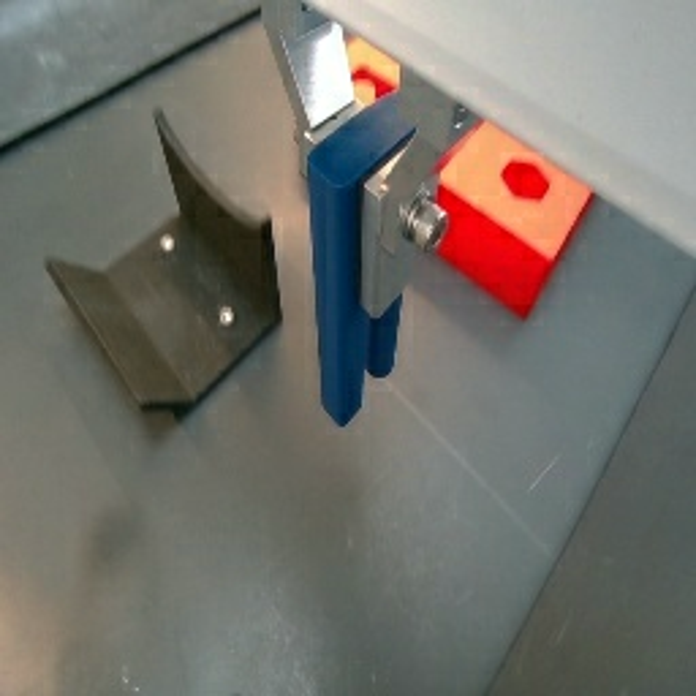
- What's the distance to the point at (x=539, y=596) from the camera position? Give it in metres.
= 0.232
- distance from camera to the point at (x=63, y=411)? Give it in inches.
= 10.9
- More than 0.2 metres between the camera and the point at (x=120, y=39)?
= yes
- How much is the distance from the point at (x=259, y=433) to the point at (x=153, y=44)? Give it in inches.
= 14.2
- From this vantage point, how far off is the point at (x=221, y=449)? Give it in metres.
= 0.267
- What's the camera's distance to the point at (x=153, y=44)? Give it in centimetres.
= 44.4
